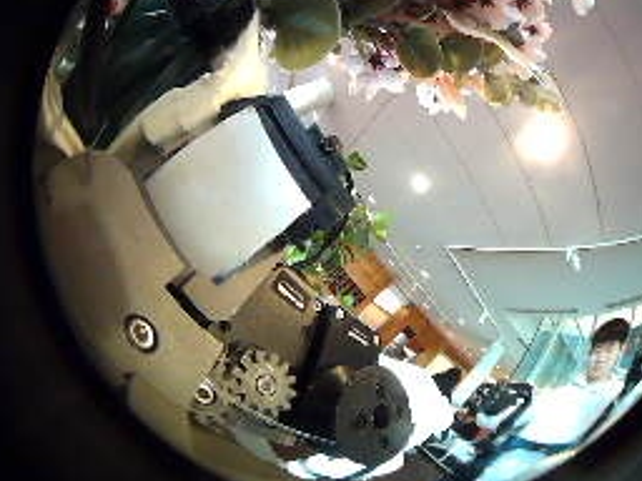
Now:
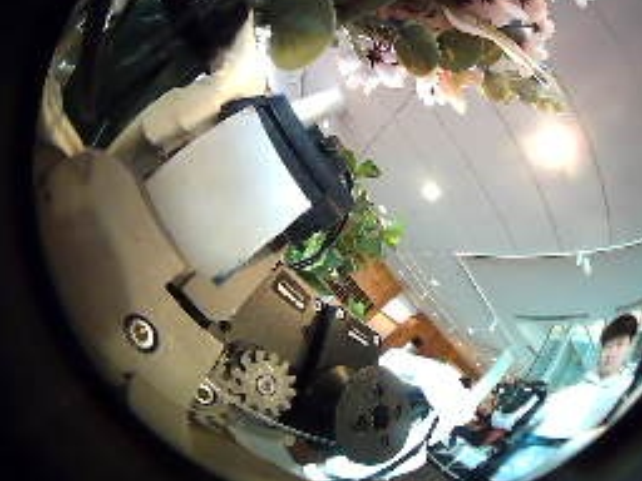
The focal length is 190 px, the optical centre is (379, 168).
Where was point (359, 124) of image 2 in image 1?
[347, 115]
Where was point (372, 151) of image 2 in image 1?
[359, 143]
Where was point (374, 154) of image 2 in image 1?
[361, 146]
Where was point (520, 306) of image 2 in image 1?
[510, 300]
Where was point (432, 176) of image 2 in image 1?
[421, 169]
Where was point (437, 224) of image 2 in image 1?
[427, 216]
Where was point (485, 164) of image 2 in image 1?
[475, 157]
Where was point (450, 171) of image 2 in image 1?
[439, 164]
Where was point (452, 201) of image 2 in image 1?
[442, 194]
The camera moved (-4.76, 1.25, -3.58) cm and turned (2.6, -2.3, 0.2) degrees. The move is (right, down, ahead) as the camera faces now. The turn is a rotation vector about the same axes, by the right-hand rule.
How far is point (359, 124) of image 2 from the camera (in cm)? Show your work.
In image 1: (347, 115)
Lens distortion: small
Without the rotation = (347, 115) rotated by (-2.6, 2.3, -0.2) degrees = (355, 125)
Disparity in x = 355 - 359 = -4 px, too small to triangulate
Depth by eye ≈ 360.5 cm
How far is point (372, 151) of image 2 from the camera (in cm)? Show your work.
In image 1: (359, 143)
Lens distortion: small
Without the rotation = (359, 143) rotated by (-2.6, 2.3, -0.2) degrees = (367, 152)
Disparity in x = 367 - 372 = -5 px, too small to triangulate
Depth by eye ≈ 366.8 cm
